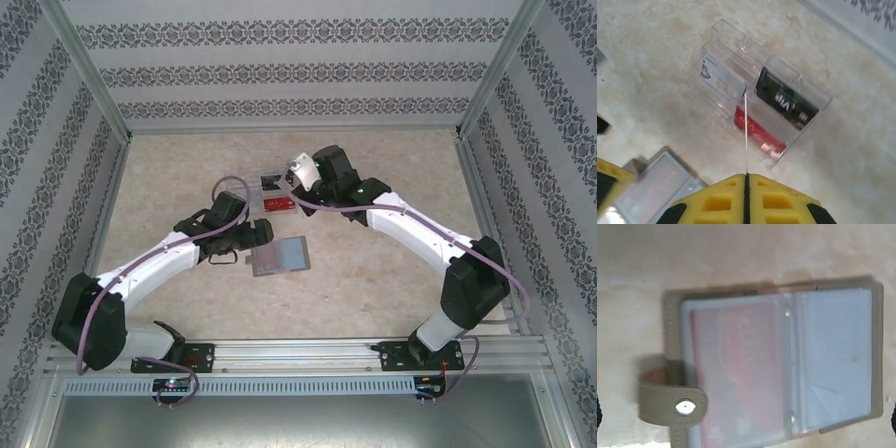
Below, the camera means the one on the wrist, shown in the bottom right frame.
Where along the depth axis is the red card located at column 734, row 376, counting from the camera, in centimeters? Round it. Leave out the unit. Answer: 19
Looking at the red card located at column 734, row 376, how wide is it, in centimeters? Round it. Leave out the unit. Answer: 5
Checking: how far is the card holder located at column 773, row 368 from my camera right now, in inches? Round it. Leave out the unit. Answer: 8
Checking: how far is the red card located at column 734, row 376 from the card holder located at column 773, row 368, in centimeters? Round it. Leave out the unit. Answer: 3
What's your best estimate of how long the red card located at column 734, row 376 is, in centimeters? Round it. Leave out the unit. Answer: 9
